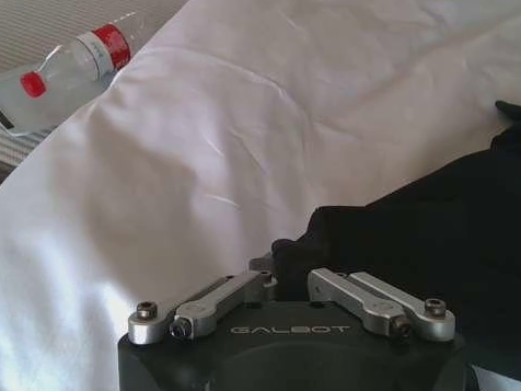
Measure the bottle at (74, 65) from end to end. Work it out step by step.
Real size ≈ 22.0 cm
Endpoints: (24, 91), (155, 24)
Size in pixels = √((155 - 24)² + (91 - 24)²) = 147 px
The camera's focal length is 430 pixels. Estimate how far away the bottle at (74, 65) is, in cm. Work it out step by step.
Depth = focal length × real size / size in pixels = 430 × 22.0 / 147 = 64.4 cm
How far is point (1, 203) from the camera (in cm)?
25.6
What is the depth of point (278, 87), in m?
0.368
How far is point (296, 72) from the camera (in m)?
0.386
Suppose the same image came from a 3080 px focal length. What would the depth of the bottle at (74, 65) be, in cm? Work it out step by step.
Depth = focal length × real size / size in pixels = 3080 × 22.0 / 147 = 461.0 cm
